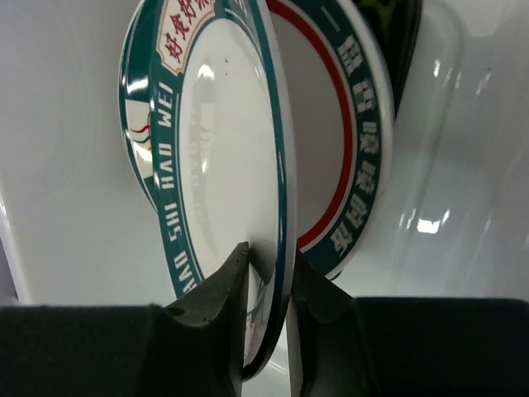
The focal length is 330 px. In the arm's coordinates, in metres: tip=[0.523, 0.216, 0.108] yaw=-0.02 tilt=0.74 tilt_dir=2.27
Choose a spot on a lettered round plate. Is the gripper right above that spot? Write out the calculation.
Lettered round plate: pixel (333, 61)
Spot straight below the gripper: (318, 210)
Error right in the picture ≈ 0.009 m
Error up in the picture ≈ 0.084 m
Picture right, in the arm's axes = (cos(yaw), sin(yaw)) = (cos(-0.02), sin(-0.02)) = (1.000, -0.020)
Picture up, in the arm's axes = (-sin(yaw), cos(yaw)) = (0.020, 1.000)
Move = error right · picture right + error up · picture up = 0.009 · (1.000, -0.020) + 0.084 · (0.020, 1.000) = (0.011, 0.084) m
Target = tip + move = (0.523, 0.216) + (0.011, 0.084) = (0.534, 0.300) m
Distance to move = √(0.011² + 0.084²) = 0.085 m
Lined up (within 0.02 m)? 0.085 ≥ 0.02, so no
